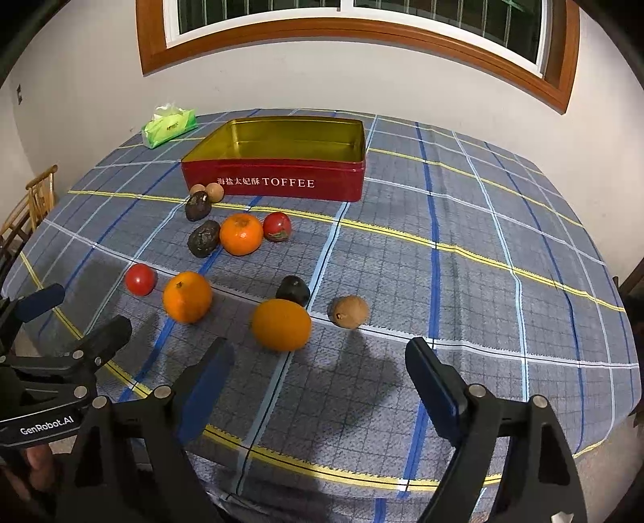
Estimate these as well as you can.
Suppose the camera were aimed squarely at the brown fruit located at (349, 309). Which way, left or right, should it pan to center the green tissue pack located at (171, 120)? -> left
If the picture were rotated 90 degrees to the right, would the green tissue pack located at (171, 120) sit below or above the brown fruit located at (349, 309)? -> above
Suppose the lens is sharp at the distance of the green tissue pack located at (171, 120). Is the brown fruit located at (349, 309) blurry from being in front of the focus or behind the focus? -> in front of the focus
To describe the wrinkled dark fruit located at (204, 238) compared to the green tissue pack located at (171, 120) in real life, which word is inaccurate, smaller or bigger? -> bigger
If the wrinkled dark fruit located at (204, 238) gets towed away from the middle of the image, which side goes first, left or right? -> left
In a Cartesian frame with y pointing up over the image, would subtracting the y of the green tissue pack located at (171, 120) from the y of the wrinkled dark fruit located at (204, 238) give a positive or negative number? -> negative
